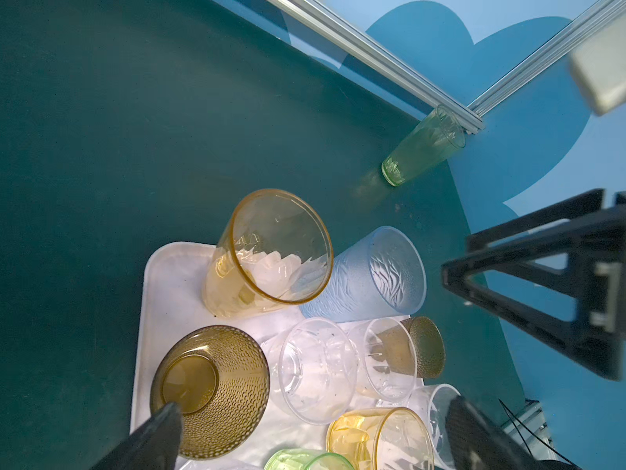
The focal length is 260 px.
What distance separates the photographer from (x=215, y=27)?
430mm

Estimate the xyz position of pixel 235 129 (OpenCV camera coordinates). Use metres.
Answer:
(-0.108, -0.134, 0.379)

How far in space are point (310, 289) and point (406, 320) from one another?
0.206 meters

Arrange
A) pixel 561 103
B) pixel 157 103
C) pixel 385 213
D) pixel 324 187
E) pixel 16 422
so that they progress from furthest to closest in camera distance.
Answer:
pixel 561 103 → pixel 385 213 → pixel 324 187 → pixel 157 103 → pixel 16 422

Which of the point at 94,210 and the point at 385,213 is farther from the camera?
the point at 385,213

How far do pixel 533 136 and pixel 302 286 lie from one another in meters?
0.763

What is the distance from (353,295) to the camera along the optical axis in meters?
0.247

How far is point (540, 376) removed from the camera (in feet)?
1.921

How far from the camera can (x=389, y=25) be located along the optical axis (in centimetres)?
54.1

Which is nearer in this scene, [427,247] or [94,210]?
[94,210]

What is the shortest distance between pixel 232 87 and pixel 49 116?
8.58 inches

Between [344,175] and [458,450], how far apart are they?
0.432 meters

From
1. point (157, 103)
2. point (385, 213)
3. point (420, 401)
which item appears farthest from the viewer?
point (385, 213)

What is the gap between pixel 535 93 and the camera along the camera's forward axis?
67.6 centimetres

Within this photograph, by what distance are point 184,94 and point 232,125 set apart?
6.4cm

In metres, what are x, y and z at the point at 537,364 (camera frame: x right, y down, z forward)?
(0.528, 0.282, 0.590)

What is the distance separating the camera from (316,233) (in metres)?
0.216

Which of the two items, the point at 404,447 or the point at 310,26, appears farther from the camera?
the point at 310,26

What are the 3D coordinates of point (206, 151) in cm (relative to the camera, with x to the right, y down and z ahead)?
(-13.4, -9.6, 34.0)

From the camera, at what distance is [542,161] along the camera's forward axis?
644 millimetres

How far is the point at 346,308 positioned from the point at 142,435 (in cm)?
21.1

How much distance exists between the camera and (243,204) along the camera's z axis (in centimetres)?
17.8

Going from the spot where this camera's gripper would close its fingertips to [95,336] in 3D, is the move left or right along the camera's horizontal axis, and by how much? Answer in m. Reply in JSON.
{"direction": "left", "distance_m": 0.182}

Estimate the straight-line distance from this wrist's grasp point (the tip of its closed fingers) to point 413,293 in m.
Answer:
0.191

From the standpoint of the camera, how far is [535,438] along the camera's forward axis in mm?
532

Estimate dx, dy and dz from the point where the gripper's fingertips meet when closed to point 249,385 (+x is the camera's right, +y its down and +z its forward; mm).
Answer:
(-48, 49, 104)

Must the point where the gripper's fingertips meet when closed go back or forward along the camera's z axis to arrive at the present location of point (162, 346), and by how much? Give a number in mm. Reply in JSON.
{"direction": "forward", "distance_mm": 146}
